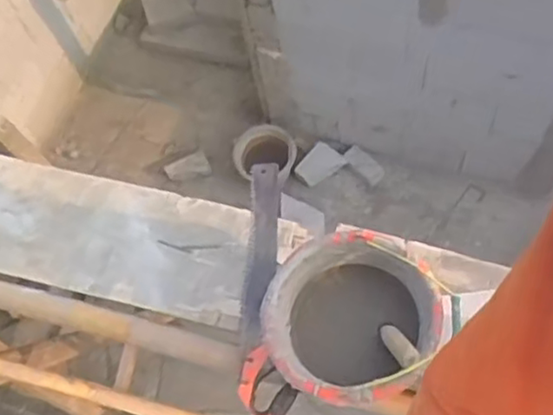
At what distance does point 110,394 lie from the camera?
5.202 feet

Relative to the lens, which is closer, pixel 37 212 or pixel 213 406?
pixel 37 212

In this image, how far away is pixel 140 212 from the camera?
4.697ft

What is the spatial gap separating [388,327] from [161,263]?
1.611 feet

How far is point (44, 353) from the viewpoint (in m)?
1.76

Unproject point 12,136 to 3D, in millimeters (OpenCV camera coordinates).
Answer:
(-591, -158, 1613)

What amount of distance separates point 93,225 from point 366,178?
1.66m

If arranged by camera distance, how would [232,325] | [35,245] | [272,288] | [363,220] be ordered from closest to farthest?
[272,288]
[232,325]
[35,245]
[363,220]

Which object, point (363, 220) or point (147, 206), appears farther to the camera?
point (363, 220)

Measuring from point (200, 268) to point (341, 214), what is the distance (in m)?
1.59

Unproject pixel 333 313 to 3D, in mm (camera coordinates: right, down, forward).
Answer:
(104, 192, 1214)

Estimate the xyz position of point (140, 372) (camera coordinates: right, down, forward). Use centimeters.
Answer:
(-47.8, 58.6, 244.5)

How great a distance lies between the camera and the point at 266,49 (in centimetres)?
269.1

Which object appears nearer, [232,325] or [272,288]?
[272,288]

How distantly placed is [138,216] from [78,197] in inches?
5.26

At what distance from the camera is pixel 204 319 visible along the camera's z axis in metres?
1.30

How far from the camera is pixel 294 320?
1231 mm

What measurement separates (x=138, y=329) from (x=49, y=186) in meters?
0.38

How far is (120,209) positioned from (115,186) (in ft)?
0.18

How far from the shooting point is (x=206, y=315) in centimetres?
130.4

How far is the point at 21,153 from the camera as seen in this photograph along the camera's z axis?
5.300ft

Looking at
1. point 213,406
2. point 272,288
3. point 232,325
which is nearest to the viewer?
point 272,288

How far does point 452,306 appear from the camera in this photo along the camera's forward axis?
104.8cm
